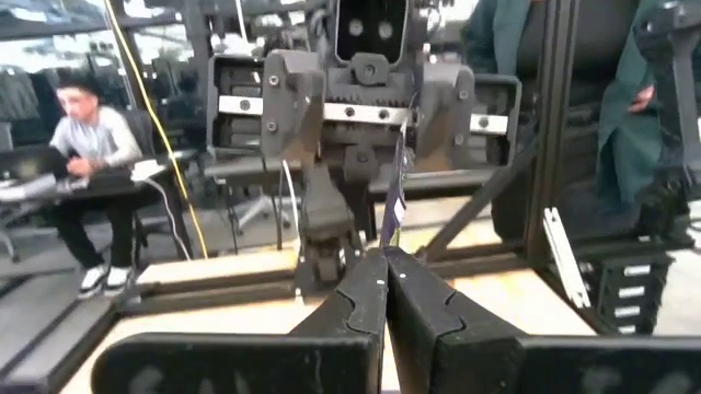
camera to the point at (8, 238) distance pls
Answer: Seen from the camera, the point at (8, 238) lies at a depth of 277.1 centimeters.
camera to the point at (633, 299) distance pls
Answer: Seen from the camera, the point at (633, 299) lies at a depth of 61.5 centimeters.
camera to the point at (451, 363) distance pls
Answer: Seen from the camera, the point at (451, 363) lies at a depth of 5.4 centimeters.
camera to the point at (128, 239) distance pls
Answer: Seen from the camera, the point at (128, 239) lies at a depth of 217.7 centimeters.
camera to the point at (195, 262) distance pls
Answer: Seen from the camera, the point at (195, 262) lies at a depth of 72.9 centimeters.
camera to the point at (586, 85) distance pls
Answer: Seen from the camera, the point at (586, 85) lies at a depth of 57.3 centimeters.
